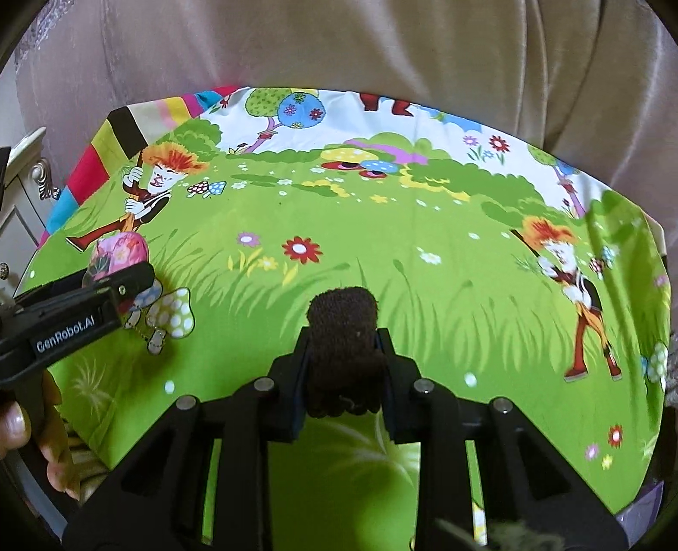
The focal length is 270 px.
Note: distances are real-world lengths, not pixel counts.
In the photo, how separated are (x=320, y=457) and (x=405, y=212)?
26.4 cm

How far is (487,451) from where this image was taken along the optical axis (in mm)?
52

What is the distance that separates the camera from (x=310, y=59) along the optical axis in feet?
1.201

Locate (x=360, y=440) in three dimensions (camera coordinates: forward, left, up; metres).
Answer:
(0.151, -0.013, -0.109)

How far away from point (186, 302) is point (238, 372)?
3.37 inches

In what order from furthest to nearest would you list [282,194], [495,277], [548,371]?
1. [282,194]
2. [495,277]
3. [548,371]

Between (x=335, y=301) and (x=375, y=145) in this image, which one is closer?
(x=335, y=301)

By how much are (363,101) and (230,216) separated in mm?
341

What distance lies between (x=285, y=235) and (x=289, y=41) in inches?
15.27

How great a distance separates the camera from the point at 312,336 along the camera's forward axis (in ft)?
0.340

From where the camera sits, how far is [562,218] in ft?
1.044

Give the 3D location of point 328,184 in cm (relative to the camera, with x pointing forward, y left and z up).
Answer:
(33.0, 1.4, 11.7)

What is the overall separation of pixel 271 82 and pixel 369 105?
21.3 cm

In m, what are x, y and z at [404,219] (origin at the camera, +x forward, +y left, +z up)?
(0.290, -0.074, 0.064)

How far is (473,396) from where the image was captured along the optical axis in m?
0.167

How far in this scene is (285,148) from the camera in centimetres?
40.3

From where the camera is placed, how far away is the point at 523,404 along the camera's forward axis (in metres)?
0.158

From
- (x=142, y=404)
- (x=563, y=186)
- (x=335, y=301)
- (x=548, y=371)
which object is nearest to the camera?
(x=335, y=301)

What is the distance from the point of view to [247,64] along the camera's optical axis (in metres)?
0.391

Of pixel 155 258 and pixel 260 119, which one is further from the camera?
pixel 260 119

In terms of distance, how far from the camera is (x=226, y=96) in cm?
43.3

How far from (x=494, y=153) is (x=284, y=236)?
416 millimetres
